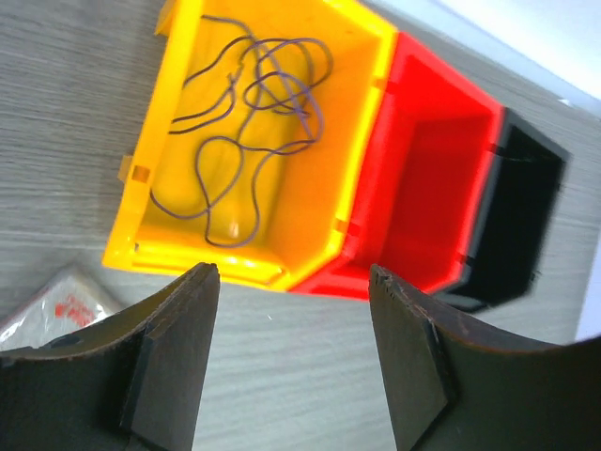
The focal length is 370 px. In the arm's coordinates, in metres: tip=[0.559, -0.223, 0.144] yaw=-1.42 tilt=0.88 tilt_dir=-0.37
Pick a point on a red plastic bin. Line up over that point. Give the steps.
Red plastic bin: at (430, 146)
Where the gripper would land: (207, 234)
Error right in the image ≈ 0.192 m
Error up in the image ≈ 0.064 m
Image right, in the arm's axes = (cos(yaw), sin(yaw)) = (cos(-1.42), sin(-1.42)) = (0.150, -0.989)
Image up, in the arm's axes = (-sin(yaw), cos(yaw)) = (0.989, 0.150)
Move = error right × image right + error up × image up = 0.192 × (0.150, -0.989) + 0.064 × (0.989, 0.150) = (0.092, -0.180) m
Target = tip + move = (0.559, -0.223) + (0.092, -0.180) = (0.651, -0.403) m
Distance to move = √(0.092² + (-0.180)²) = 0.202 m
Already lined up (within 0.02 m)? 0.202 ≥ 0.02, so no
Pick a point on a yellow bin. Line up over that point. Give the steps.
Yellow bin: at (305, 188)
Where the gripper would land: (207, 234)
Error right in the image ≈ 0.059 m
Error up in the image ≈ 0.029 m
Image right, in the arm's axes = (cos(yaw), sin(yaw)) = (cos(-1.42), sin(-1.42)) = (0.150, -0.989)
Image up, in the arm's axes = (-sin(yaw), cos(yaw)) = (0.989, 0.150)
Move = error right × image right + error up × image up = 0.059 × (0.150, -0.989) + 0.029 × (0.989, 0.150) = (0.038, -0.054) m
Target = tip + move = (0.559, -0.223) + (0.038, -0.054) = (0.597, -0.277) m
Distance to move = √(0.038² + (-0.054)²) = 0.066 m
Already lined up (within 0.02 m)? 0.066 ≥ 0.02, so no
